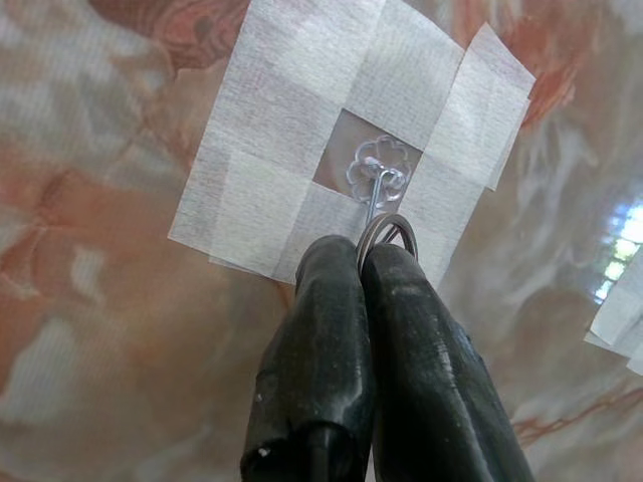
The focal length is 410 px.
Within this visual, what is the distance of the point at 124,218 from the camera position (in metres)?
0.110

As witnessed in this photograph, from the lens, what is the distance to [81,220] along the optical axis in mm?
107

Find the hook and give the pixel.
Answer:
[378,180]

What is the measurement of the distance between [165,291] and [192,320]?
0.042 ft

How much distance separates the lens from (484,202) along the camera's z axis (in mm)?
152

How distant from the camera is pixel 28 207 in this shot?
101 mm

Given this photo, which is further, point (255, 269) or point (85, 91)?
point (255, 269)

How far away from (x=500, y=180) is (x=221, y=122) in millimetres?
104

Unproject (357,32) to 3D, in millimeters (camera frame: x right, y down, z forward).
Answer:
(10, -58, 116)

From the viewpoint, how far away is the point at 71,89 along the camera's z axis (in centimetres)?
9.7

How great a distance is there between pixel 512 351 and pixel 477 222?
0.075m

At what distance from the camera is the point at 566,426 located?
0.229 metres

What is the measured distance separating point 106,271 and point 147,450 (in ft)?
0.208

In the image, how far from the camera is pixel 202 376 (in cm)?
13.1

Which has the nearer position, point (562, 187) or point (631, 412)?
point (562, 187)

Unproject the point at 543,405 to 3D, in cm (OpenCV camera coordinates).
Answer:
(11.7, 8.9, 21.3)

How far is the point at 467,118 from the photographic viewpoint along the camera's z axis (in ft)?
0.452

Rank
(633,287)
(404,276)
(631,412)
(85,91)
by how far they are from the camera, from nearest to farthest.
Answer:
(404,276) < (85,91) < (633,287) < (631,412)
